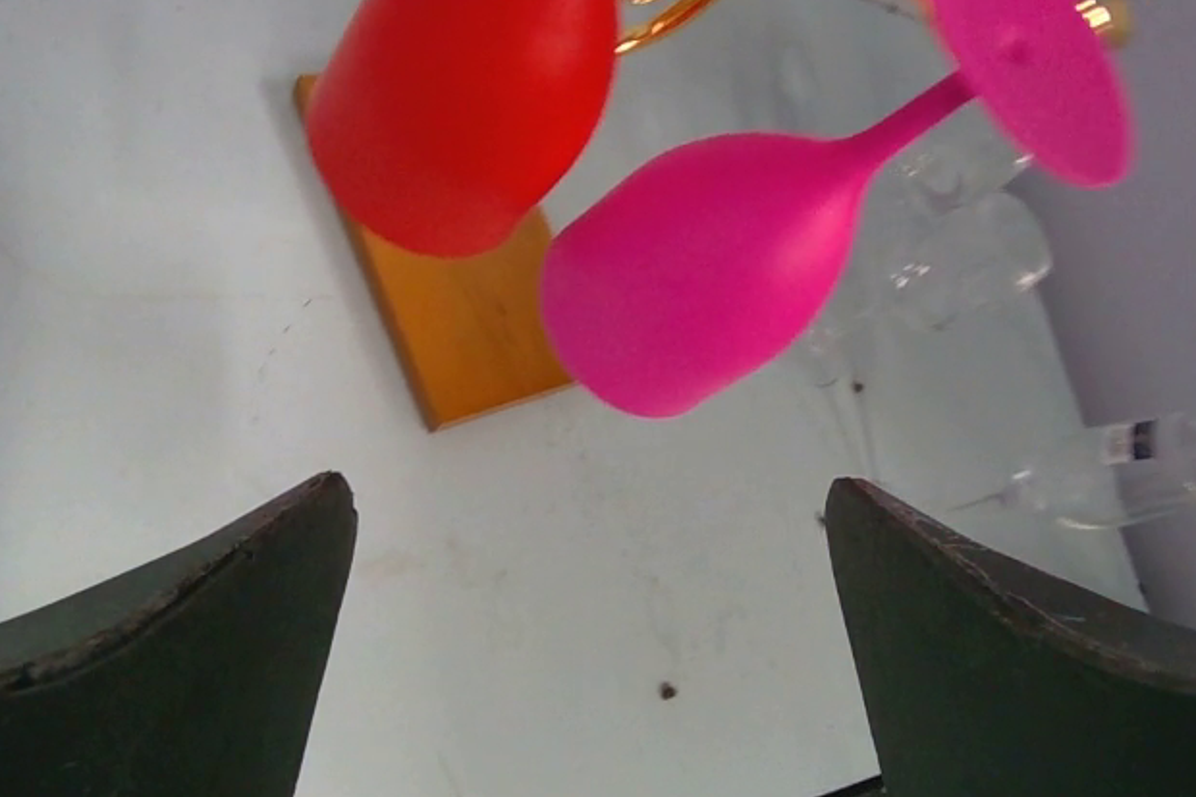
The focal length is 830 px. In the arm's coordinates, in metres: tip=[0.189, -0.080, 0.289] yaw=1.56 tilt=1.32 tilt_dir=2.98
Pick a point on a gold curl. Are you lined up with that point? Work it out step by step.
Gold curl: pixel (695, 0)
Going straight down, the gripper lands at: (277, 644)
Error right in the picture ~ 0.087 m
Error up in the picture ~ 0.231 m
Picture right, in the arm's axes = (cos(yaw), sin(yaw)) = (cos(1.56), sin(1.56)) = (0.011, 1.000)
Picture up, in the arm's axes = (-sin(yaw), cos(yaw)) = (-1.000, 0.011)
Move = error right * picture right + error up * picture up = 0.087 * (0.011, 1.000) + 0.231 * (-1.000, 0.011) = (-0.230, 0.090) m
Goal = tip + move = (0.189, -0.080) + (-0.230, 0.090) = (-0.041, 0.010) m
Length of the move = sqrt((-0.230)**2 + 0.090**2) = 0.247 m
Lined up (within 0.02 m)? 0.247 >= 0.02, so no
